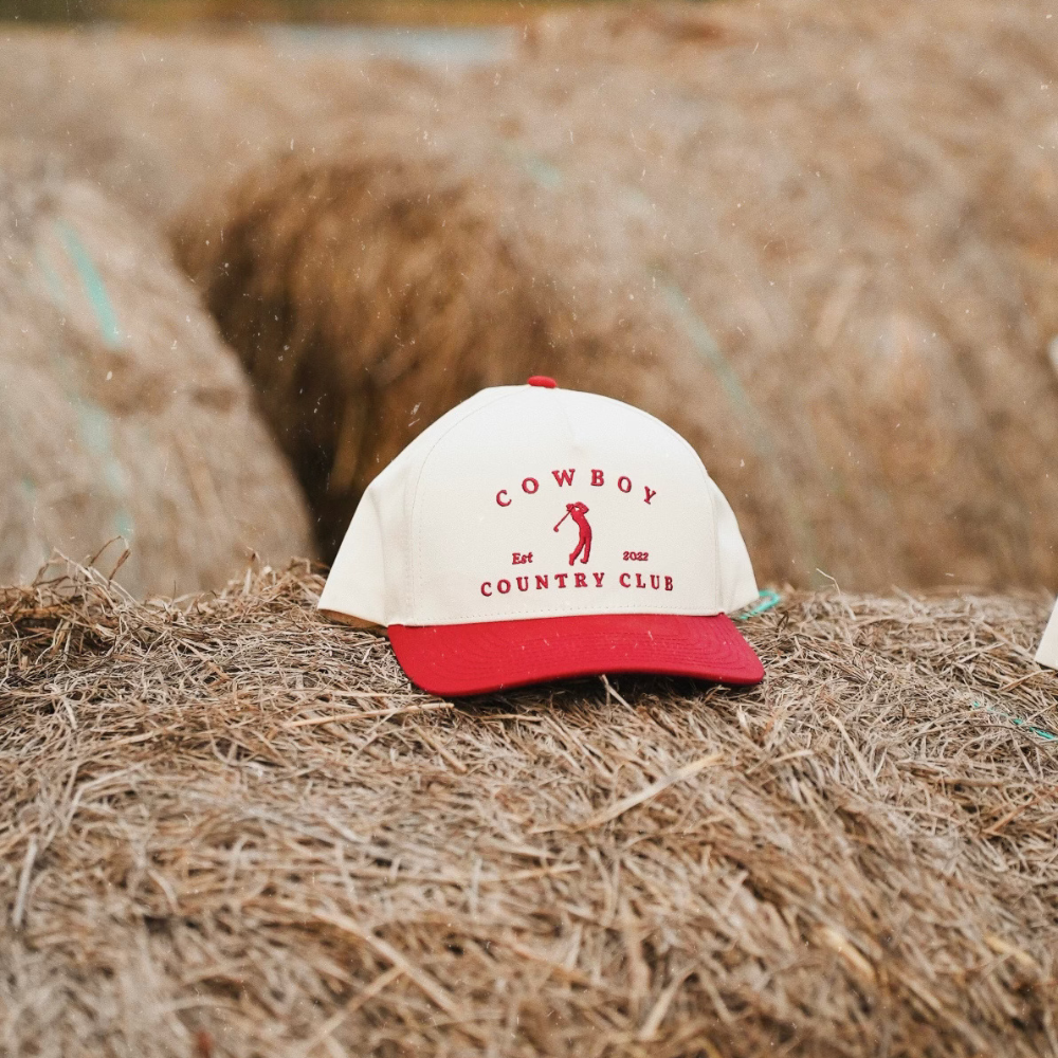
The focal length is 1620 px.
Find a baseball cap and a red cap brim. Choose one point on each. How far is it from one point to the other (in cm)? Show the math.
Baseball cap: pixel (548, 548), depth ≈ 71.4 cm
Red cap brim: pixel (572, 652), depth ≈ 68.6 cm
Offset in the image plane ≈ 4.5 cm
Depth offset = 71.4 − 68.6 = 2.8 cm
Total distance = √(offset in the image plane² + depth offset²) = √(4.5² + 2.8²) = 5.3 cm
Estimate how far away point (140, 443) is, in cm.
102.1
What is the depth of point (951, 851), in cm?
62.6
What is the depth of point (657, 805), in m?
0.62
